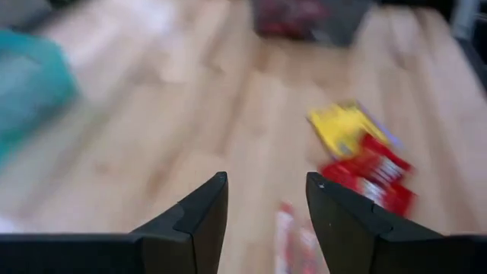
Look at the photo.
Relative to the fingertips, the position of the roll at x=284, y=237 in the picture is lower.
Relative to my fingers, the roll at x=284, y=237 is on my right.
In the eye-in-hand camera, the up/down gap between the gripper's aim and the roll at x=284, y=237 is 4.0 in down.
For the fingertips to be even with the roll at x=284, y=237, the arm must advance 3.1 in.
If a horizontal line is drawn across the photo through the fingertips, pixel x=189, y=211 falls below it.
